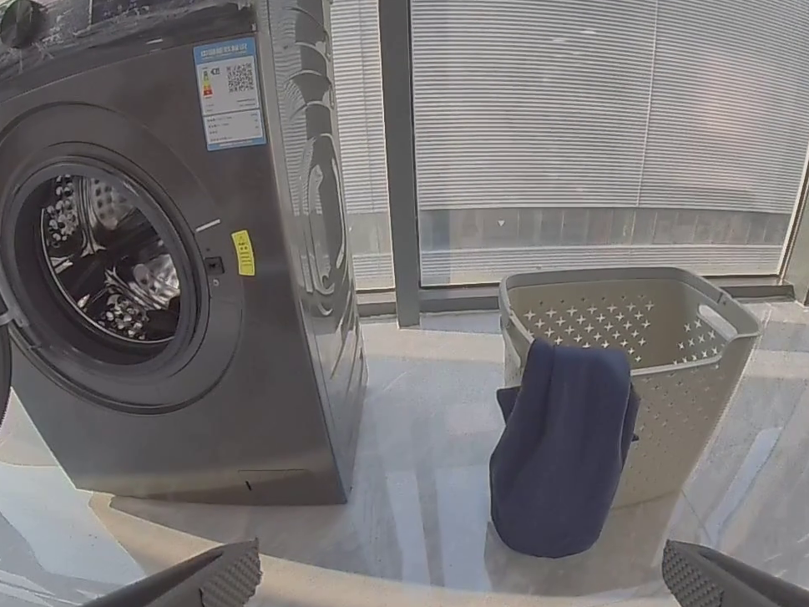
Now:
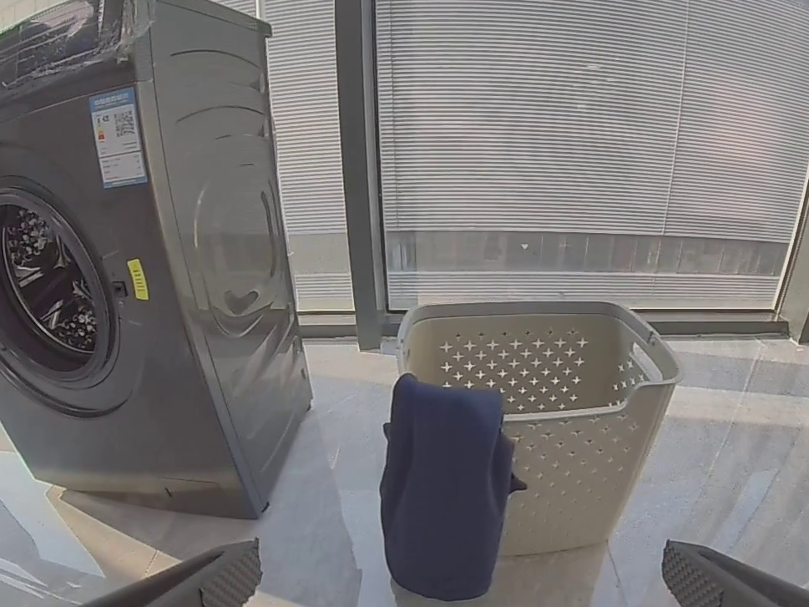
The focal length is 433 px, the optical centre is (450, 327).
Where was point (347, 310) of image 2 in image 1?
[382, 288]
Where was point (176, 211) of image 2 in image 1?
[288, 178]
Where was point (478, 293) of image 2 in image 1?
[509, 266]
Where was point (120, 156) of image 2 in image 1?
[232, 114]
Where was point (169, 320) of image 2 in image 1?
[277, 296]
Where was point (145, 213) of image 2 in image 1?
[259, 178]
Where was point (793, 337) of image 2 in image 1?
[798, 300]
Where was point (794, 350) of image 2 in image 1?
[800, 311]
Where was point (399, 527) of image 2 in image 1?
[523, 489]
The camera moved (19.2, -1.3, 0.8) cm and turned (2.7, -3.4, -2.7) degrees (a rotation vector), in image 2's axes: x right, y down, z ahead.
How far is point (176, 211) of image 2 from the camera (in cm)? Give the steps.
In image 1: (288, 178)
Lens distortion: too large to triangulate
Depth ≈ 47.5 cm
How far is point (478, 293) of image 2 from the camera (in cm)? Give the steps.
In image 1: (509, 266)
Lens distortion: small
Without the rotation = (509, 266) rotated by (-2.7, 3.4, 2.7) degrees = (537, 290)
Disparity in x = 537 - 478 = 59 px
Pixels from centre = 537 - 450 = 87 px
Depth = (focal length · move right - pixels from centre · move ahead) / disparity = (433 · 19.2 - 87 · 0.8) / 59 = (8313.6 - 69.6) / 59 = 8244 / 59 = 139.7 cm
